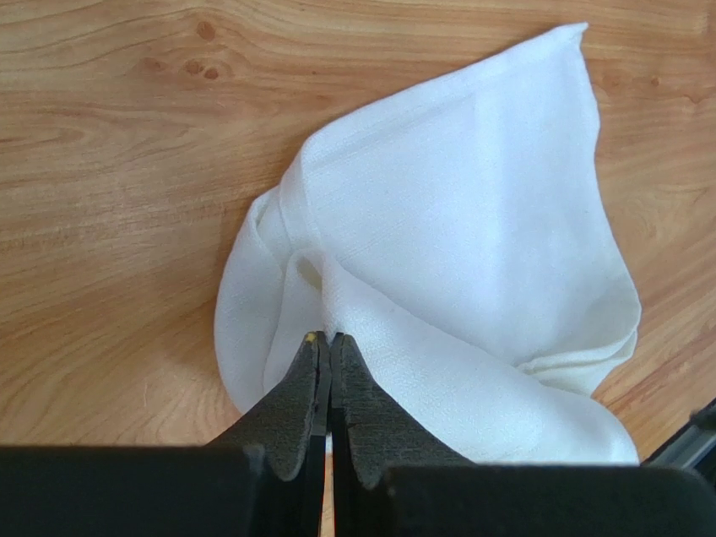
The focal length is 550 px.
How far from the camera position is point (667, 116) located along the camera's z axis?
0.340 metres

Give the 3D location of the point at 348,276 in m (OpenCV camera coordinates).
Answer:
(-0.003, 0.003, 0.175)

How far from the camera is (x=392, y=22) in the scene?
193mm

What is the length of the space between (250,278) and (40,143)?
0.067 meters

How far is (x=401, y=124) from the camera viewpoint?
202 mm

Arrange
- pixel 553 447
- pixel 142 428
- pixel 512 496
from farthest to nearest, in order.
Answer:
pixel 553 447 → pixel 142 428 → pixel 512 496

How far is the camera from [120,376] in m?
0.150

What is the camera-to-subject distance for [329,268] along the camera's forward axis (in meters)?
0.171

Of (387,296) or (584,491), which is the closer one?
(584,491)

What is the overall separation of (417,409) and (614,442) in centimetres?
14.1

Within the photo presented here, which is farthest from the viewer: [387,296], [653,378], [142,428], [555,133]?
[653,378]

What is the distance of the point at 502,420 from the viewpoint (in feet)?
0.682

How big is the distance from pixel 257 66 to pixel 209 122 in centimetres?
2.3

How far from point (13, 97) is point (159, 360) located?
7.7 centimetres

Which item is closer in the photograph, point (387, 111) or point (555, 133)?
point (387, 111)

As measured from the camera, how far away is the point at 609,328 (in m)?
0.300

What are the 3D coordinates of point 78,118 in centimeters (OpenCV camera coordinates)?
(-7.0, -3.7, 13.4)

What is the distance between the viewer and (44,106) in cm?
12.9

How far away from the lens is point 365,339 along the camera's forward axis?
0.166 meters

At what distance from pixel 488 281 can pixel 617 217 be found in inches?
4.81

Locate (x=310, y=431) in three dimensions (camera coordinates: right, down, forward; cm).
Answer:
(-0.7, 2.5, 8.3)

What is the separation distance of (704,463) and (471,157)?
0.406 metres

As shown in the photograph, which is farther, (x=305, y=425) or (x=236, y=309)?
(x=236, y=309)
